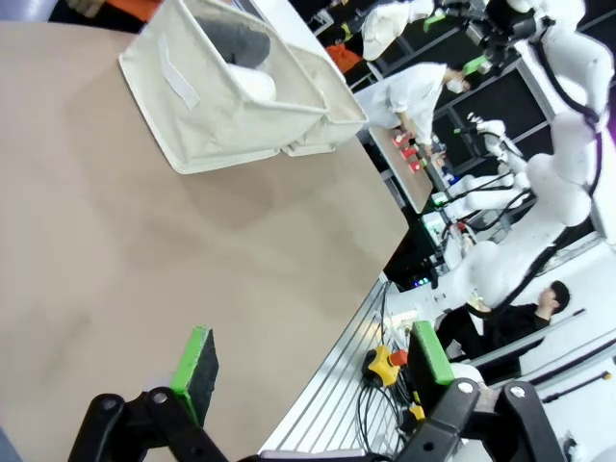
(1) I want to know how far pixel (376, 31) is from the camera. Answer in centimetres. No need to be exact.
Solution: 285
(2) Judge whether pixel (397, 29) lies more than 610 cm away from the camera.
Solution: no
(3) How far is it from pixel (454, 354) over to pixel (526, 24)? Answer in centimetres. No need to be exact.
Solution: 268
